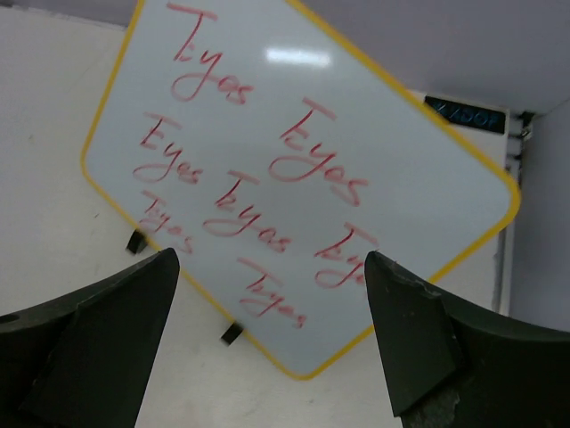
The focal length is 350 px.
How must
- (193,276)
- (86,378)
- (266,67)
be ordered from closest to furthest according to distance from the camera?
(86,378) < (266,67) < (193,276)

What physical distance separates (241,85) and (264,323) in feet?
0.754

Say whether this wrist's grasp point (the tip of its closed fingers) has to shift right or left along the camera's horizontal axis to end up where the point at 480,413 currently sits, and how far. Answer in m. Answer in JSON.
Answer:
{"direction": "right", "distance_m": 0.044}

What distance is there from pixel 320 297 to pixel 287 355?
0.082m

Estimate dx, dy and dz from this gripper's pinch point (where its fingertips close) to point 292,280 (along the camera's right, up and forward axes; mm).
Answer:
(13, -41, 182)

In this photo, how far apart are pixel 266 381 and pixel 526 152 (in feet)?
1.487

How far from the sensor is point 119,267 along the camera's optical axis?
1.337ft

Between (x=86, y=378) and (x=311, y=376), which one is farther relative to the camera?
(x=311, y=376)

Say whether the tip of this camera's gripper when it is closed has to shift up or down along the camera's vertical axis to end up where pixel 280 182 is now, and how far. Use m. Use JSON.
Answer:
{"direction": "up", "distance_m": 0.049}

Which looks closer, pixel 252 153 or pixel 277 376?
pixel 252 153

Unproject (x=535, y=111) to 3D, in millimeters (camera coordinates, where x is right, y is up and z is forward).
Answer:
(335, 144, 460)

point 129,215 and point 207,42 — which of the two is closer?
point 207,42

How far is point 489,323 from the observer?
74 millimetres

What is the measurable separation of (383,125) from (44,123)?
1.374ft

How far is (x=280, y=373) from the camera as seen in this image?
1.290 feet

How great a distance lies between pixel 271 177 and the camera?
1.013 ft

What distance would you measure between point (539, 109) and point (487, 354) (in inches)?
20.61

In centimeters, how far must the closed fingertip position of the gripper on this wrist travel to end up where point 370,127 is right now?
16.0

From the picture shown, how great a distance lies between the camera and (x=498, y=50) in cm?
37.4

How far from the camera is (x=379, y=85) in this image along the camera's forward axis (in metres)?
0.253

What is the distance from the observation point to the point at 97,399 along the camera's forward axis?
0.285ft

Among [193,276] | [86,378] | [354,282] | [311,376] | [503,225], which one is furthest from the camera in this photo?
[193,276]

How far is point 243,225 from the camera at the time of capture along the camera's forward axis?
33.4 centimetres

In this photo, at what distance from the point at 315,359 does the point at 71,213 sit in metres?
0.330

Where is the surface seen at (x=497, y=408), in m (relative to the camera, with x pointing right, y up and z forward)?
(0.038, -0.034, 0.061)

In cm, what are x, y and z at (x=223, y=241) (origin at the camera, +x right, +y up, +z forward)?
(-6.1, -2.2, 34.9)

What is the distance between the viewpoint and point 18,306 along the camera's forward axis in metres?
0.396
